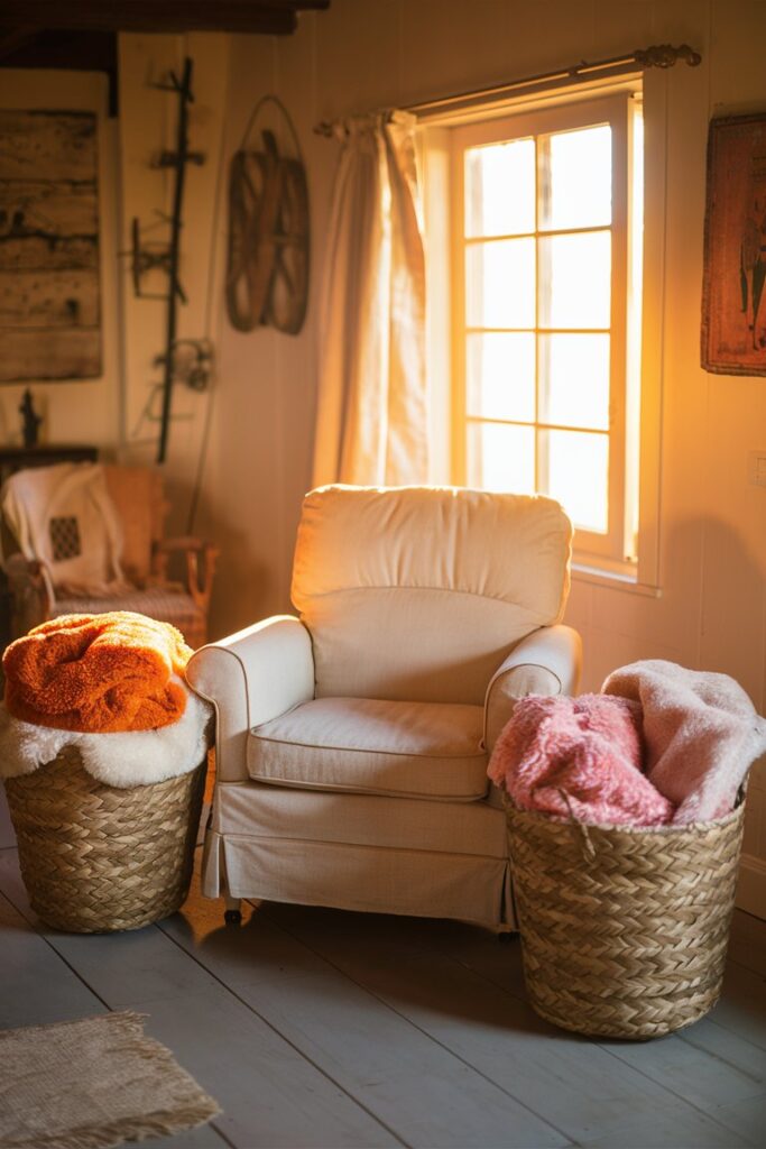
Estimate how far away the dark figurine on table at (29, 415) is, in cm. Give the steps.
Edges: (28, 388), (33, 449)
True size ~ 23.8 cm
Size in pixels = sqrt((33 - 28)**2 + (449 - 388)**2) = 61 px
Focal length ~ 1440 px
Distance from the camera = focal length * true size / size in pixels = 1440 * 23.8 / 61 = 561.8 cm
